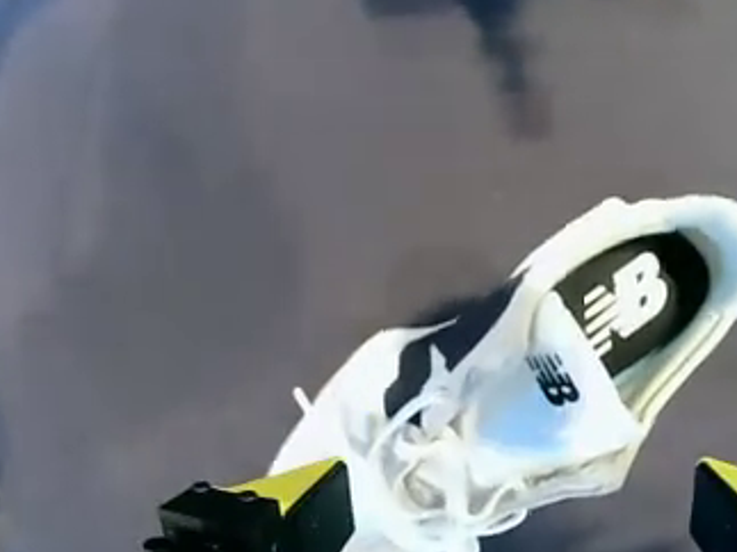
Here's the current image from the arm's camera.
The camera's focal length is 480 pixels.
the spot at pixel (507,372) vs the dark insole @ (640,302) farther ... the dark insole @ (640,302)
measured distance the white shoe @ (539,393) to the dark insole @ (640,302) ... 10 centimeters
extra depth of the spot at pixel (268,188) over the spot at pixel (551,439) ... 15 centimeters
the white shoe @ (539,393) distance to camera ... 15 centimeters
extra depth of the spot at pixel (126,375) over the spot at pixel (434,400) ... 12 centimeters
viewer distance to the spot at pixel (601,336) ... 21 centimeters
